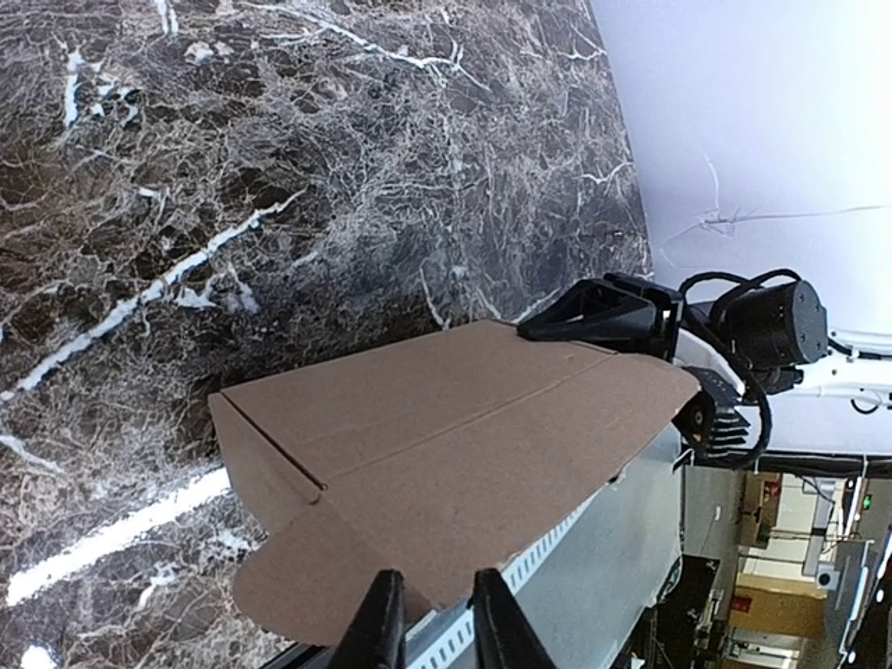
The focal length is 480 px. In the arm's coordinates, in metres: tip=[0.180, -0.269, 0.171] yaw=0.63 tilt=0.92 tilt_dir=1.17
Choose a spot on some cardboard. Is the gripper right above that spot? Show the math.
Cardboard: pixel (423, 456)
Going straight down, the gripper lands at: (388, 565)
Offset right in the image: about 0.037 m
Offset up in the image: about 0.016 m
Image right, in the arm's axes = (cos(yaw), sin(yaw)) = (cos(0.63), sin(0.63)) = (0.808, 0.589)
Image up, in the arm's axes = (-sin(yaw), cos(yaw)) = (-0.589, 0.808)
Move = offset right * image right + offset up * image up = 0.037 * (0.808, 0.589) + 0.016 * (-0.589, 0.808) = (0.020, 0.035) m
Target = tip + move = (0.180, -0.269) + (0.020, 0.035) = (0.200, -0.234) m
Distance to move = sqrt(0.020^2 + 0.035^2) = 0.040 m
Lined up (within 0.02 m)? 0.040 >= 0.02, so no
